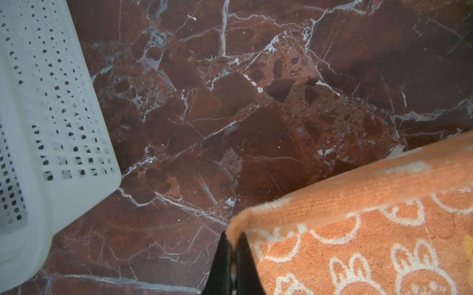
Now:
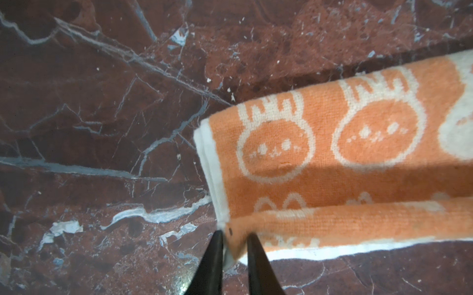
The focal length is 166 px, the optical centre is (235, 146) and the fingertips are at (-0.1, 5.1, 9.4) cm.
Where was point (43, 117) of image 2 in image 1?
[140, 250]
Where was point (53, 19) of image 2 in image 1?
[153, 192]
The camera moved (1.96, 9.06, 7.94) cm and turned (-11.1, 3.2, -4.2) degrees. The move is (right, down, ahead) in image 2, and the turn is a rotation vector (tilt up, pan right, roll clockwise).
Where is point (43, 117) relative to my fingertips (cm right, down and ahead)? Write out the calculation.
Same point in image 1: (140, 250)
Lens distortion: small
Without the rotation = (140, 250) rotated by (11.1, -3.2, 4.2) degrees = (131, 205)
Parallax in x = 131 - 43 = 88 px
Pixels from centre = 131 - 235 = -104 px
Depth = (focal length * move right - pixels from centre * move ahead) / parallax = (166 * 1.96 - (-104) * 7.94) / 88 = (325.36 - (-825.76)) / 88 = 1151.12 / 88 = 13.1 cm
Right of the camera = (x - centre x) * depth / focal length = (43 - 235) * 13.1 / 166 = -15.2 cm
Down from the camera = (y - centre y) * depth / focal length = (117 - 146) * 13.1 / 166 = -2.3 cm
Offset = (right, down, depth) - fingertips = (-15.2, -2.3, 13.1) - (-0.1, 5.1, 9.4) = (-15.1, -7.4, 3.7) cm
Is that point where the fingertips would close? no
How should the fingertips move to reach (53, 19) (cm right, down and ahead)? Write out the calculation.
Same point in image 1: (153, 192)
Lens distortion: small, but non-square pixels can throw off triangulation
Depth by eye: about 11.9 cm
Right of the camera: about -13.1 cm
Down from the camera: about -8.6 cm
Offset = (right, down, depth) - fingertips = (-13.1, -8.6, 11.9) - (-0.1, 5.1, 9.4) = (-13.0, -13.7, 2.5) cm
Is that point where the fingertips would close? no
